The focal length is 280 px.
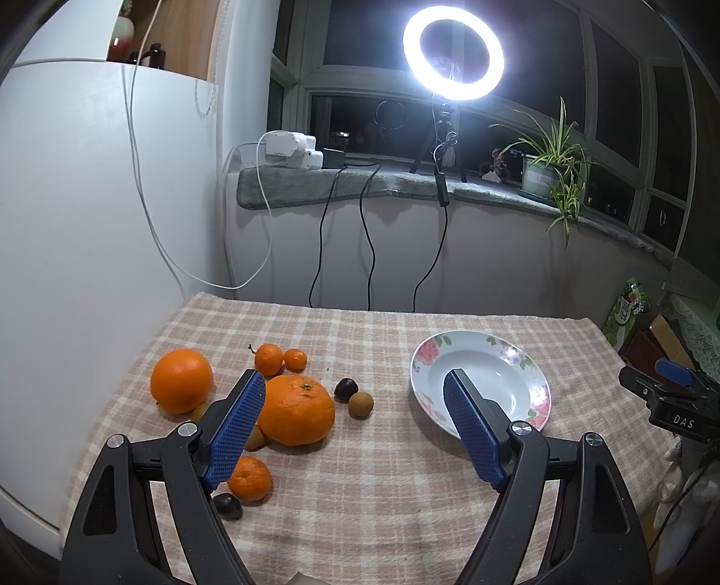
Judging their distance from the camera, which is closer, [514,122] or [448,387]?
[448,387]

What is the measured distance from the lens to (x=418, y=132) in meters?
1.096

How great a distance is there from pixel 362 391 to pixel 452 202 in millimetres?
414

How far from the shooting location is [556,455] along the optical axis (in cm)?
5.6

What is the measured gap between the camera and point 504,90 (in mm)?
907

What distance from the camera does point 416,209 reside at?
0.525m

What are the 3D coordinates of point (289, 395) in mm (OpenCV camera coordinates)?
(-55, 82, 220)

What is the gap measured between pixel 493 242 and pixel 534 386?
378 millimetres

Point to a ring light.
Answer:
(452, 54)

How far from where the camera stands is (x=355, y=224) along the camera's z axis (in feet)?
1.795

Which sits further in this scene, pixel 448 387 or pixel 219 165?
pixel 219 165

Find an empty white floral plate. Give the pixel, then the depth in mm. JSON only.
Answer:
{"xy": [531, 386], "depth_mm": 272}

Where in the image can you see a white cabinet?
(90, 224)

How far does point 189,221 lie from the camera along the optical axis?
0.413 meters

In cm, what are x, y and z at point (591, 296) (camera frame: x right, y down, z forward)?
(72.8, -0.9, 61.5)

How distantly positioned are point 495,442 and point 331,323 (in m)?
0.339

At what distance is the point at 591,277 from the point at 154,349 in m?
1.019

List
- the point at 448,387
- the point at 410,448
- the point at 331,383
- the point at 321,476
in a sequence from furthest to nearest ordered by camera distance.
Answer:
the point at 331,383 > the point at 410,448 > the point at 321,476 > the point at 448,387

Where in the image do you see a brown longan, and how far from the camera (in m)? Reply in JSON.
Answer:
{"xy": [361, 403], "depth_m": 0.260}

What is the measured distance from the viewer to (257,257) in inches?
23.06

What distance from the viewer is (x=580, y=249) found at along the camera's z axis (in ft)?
1.777
